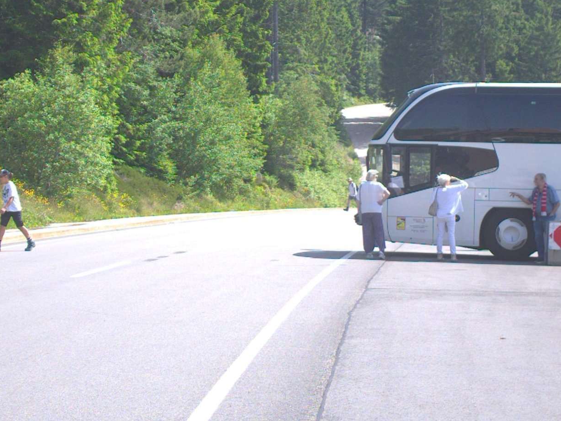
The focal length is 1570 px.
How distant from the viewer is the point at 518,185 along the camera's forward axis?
98.9 ft

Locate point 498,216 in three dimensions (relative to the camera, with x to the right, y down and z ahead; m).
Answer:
(4.17, 0.12, 30.31)

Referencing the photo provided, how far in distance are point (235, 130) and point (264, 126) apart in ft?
16.6

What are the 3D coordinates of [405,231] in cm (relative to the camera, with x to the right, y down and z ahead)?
(242, 40, 3066)

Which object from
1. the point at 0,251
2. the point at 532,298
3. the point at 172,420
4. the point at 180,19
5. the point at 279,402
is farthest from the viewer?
the point at 180,19

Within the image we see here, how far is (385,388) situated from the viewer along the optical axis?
36.9 feet

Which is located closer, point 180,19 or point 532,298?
point 532,298

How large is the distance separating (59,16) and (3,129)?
10256mm

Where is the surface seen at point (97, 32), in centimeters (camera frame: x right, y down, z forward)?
(-661, -640, 5665)

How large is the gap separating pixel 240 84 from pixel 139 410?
2388 inches

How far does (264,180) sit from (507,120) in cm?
4859

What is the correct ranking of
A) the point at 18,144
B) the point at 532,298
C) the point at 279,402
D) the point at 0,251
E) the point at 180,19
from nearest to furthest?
the point at 279,402, the point at 532,298, the point at 0,251, the point at 18,144, the point at 180,19

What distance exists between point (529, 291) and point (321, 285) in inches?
110

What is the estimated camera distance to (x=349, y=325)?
15965mm

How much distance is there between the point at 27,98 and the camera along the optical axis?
162 feet

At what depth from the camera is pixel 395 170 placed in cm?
3046

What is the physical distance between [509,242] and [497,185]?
43.7 inches

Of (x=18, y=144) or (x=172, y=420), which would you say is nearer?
(x=172, y=420)

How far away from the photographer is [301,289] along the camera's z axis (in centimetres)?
2068

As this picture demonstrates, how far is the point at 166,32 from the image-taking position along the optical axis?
7285 cm

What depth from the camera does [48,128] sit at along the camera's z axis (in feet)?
158

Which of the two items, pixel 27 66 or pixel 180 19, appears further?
pixel 180 19

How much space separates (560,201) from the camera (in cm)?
2961
